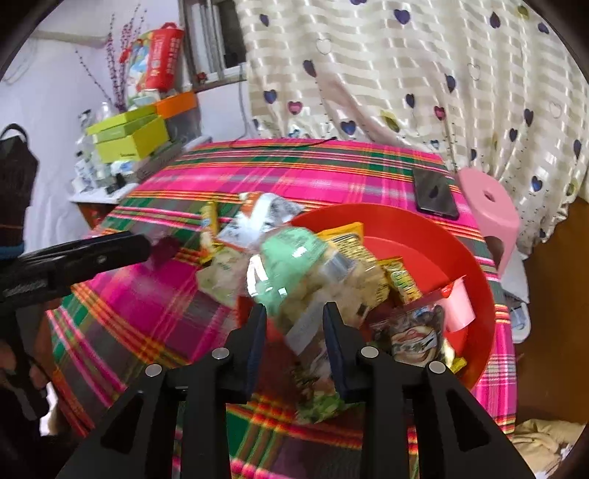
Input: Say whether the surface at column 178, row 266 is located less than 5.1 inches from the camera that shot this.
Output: No
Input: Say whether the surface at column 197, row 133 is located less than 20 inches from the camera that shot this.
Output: No
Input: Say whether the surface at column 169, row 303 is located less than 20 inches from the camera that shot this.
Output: Yes
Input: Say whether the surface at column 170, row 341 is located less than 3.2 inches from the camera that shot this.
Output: No
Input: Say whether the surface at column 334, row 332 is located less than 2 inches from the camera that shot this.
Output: No
